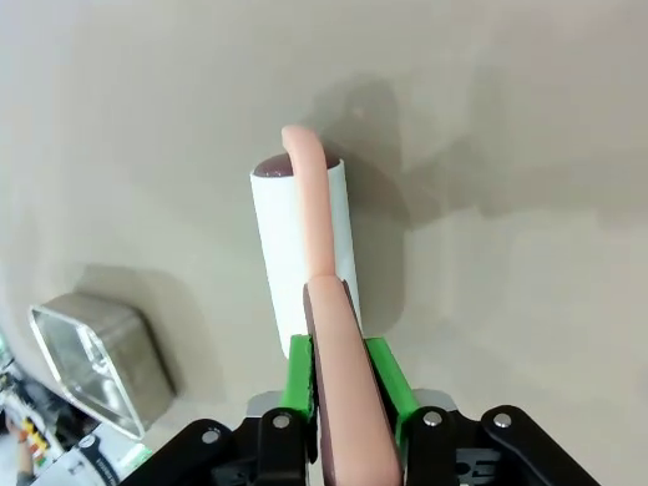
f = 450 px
3D distance between the spot at pixel (276, 30) and the spot at pixel (253, 25) ... 1.6 cm
depth to the spot at pixel (626, 112) ... 14.6 cm
farther item, the spot at pixel (276, 30) vs the spot at pixel (308, 293) ... the spot at pixel (276, 30)
the spot at pixel (591, 132) compared to the spot at pixel (592, 481), nearer ... the spot at pixel (592, 481)
the spot at pixel (253, 25) distance from lens ... 22.1 cm
